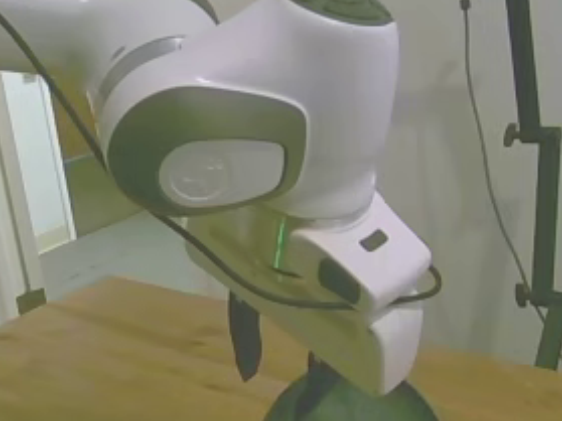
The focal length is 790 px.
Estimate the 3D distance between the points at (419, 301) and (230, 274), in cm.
14.9
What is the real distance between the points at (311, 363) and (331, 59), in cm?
25.1
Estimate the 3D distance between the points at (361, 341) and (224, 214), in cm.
13.3
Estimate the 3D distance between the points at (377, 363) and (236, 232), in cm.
13.6
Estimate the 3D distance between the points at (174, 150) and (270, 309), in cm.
20.4
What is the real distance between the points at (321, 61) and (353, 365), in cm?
21.9
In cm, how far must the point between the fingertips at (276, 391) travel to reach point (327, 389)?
6.0
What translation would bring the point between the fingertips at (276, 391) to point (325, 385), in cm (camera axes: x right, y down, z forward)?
3.2, -2.0, -6.2
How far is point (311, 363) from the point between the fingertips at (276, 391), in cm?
8.1
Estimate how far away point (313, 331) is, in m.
0.551
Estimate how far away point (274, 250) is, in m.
0.509
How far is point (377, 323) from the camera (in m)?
0.491
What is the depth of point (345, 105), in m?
0.440
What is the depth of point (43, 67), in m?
0.506
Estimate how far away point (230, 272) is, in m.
0.597
